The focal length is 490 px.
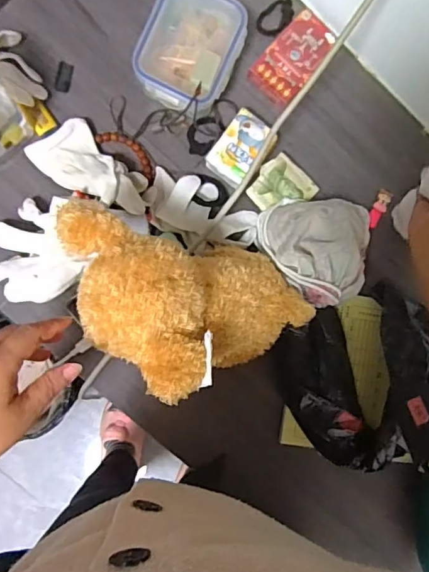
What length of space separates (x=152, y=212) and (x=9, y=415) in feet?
0.986

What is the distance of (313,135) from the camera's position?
62.9 cm

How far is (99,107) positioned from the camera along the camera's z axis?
2.007ft

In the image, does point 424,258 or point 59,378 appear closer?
point 59,378

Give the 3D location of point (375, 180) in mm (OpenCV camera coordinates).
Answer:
(204, -130, 621)

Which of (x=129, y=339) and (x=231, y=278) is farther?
(x=231, y=278)

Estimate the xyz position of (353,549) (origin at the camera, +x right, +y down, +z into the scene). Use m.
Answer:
(0.170, 0.322, 0.540)

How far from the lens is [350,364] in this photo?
569 mm

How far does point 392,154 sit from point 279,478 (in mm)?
433

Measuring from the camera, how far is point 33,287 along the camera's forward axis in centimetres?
56.5

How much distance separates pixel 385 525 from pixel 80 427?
99.0 centimetres

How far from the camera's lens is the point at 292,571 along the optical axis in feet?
0.720

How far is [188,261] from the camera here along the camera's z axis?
421mm

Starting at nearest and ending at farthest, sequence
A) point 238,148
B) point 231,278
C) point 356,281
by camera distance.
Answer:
point 231,278 < point 356,281 < point 238,148

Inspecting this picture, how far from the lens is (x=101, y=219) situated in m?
0.425

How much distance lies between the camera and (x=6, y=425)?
1.137 feet

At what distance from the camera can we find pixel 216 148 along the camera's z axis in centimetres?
58.9

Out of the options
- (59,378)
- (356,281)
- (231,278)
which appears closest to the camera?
(59,378)

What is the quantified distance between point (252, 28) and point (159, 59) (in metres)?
0.135

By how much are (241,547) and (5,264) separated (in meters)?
0.422

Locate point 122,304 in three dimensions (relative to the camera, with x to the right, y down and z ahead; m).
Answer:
(-0.069, 0.016, 0.385)

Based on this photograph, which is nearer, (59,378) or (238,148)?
(59,378)

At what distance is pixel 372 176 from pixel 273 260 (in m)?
0.192
